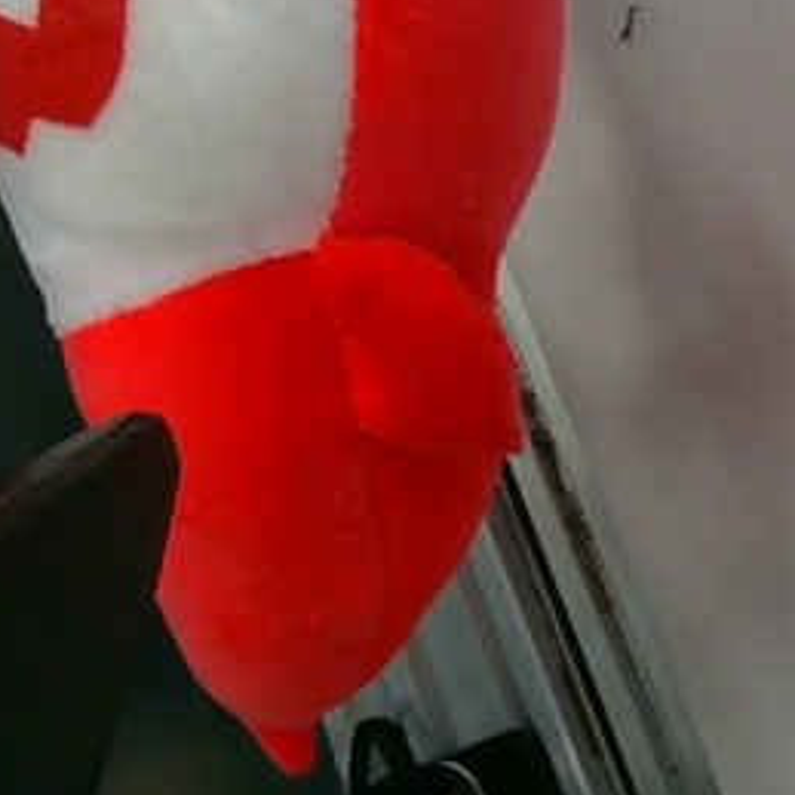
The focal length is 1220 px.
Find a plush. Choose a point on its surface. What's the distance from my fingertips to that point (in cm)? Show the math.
Where the fingertips would meet: pixel (519, 436), depth ≈ 14.9 cm
Plush: pixel (259, 87), depth ≈ 17.4 cm
Ahead = object depth − fingertip depth = 17.4 − 14.9 = 2.5 cm
Right of the fingertips ≈ -3.8 cm
Down from the fingertips ≈ -4.7 cm
Straight-line distance = √(ahead² + right² + down²) = √(2.5² + (-3.8)² + (-4.7)²) = 6.5 cm
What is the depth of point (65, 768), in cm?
11.6
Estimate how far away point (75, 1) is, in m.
0.176
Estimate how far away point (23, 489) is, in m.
0.113
